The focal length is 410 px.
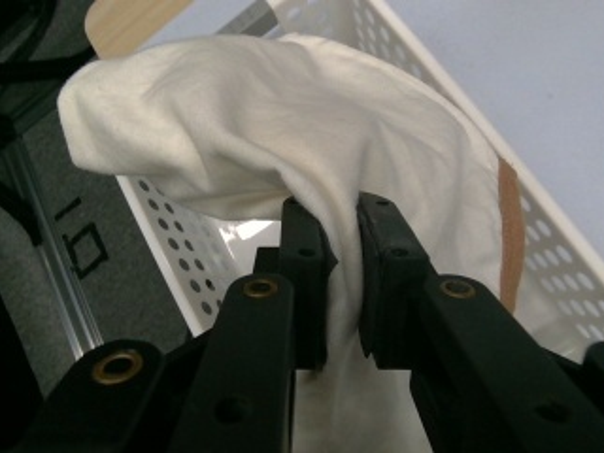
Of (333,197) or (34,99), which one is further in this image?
(34,99)

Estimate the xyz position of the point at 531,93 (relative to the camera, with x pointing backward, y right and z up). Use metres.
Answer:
(-0.250, 0.142, 0.082)

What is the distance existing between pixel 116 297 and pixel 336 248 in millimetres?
1113

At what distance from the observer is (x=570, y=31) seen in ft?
0.814

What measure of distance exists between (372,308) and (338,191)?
3.0 cm

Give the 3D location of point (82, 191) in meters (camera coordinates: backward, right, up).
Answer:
(-1.151, -0.615, 0.097)

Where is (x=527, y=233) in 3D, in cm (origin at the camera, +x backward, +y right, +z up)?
(-20.2, 11.3, -0.3)

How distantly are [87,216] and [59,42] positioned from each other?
591mm

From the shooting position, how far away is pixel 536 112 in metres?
0.248

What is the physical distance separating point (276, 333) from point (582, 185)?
9.59 inches

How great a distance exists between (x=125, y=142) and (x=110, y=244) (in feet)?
3.598

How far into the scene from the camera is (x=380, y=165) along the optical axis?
0.129 metres

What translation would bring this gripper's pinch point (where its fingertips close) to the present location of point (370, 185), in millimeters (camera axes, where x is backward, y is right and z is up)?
(-10, 9, 14)

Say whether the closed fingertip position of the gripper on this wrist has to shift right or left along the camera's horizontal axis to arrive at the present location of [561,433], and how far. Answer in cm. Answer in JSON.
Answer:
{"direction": "right", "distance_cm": 1.8}

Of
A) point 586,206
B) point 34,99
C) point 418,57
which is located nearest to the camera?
point 418,57

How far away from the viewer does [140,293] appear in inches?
41.56

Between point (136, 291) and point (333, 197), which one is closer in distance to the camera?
point (333, 197)

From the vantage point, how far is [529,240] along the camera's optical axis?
205 millimetres

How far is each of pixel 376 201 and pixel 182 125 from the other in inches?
2.11

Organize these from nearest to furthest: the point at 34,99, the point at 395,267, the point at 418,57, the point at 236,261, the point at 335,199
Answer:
the point at 395,267
the point at 335,199
the point at 418,57
the point at 236,261
the point at 34,99

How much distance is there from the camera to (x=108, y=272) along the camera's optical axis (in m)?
1.091

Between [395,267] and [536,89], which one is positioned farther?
[536,89]

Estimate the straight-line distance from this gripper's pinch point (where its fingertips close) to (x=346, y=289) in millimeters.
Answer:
21

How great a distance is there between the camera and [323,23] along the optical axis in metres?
0.249

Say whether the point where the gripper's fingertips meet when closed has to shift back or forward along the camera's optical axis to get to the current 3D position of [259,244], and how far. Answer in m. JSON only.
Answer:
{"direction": "forward", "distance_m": 0.171}

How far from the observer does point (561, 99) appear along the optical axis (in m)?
0.245

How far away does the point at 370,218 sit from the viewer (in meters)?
0.095
